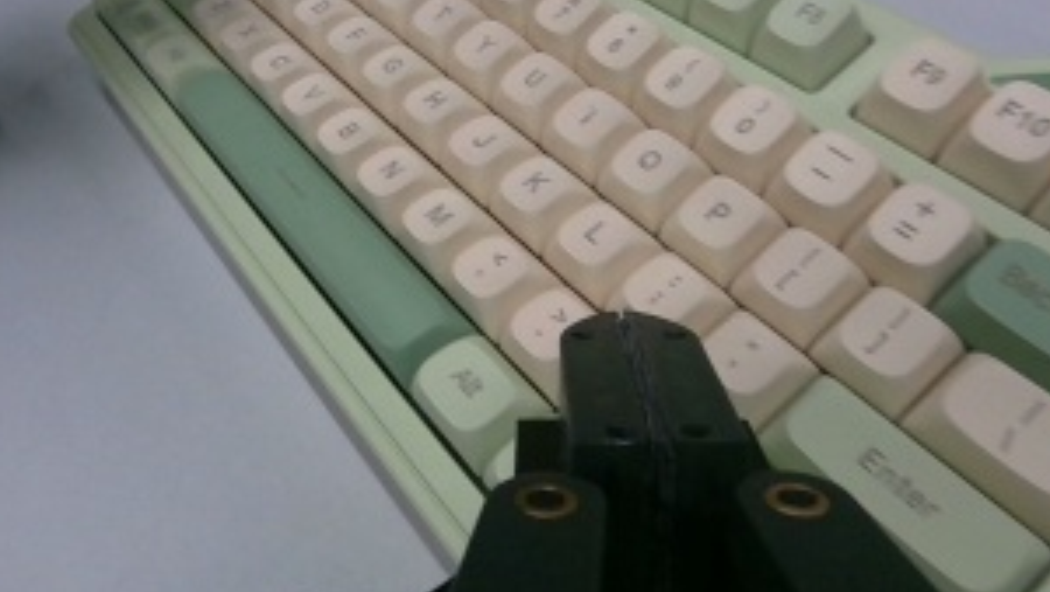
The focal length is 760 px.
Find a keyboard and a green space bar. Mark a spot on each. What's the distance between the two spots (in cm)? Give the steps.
Keyboard: at (509, 120), depth ≈ 17.5 cm
Green space bar: at (400, 313), depth ≈ 14.9 cm
Offset across the image ≈ 4.9 cm
Depth offset = 17.5 - 14.9 = 2.6 cm
Straight-line distance = √(offset across the image² + depth offset²) = √(4.9² + 2.6²) = 5.5 cm
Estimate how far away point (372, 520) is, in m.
0.16
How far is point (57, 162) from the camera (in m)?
0.24
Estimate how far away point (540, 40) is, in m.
0.18
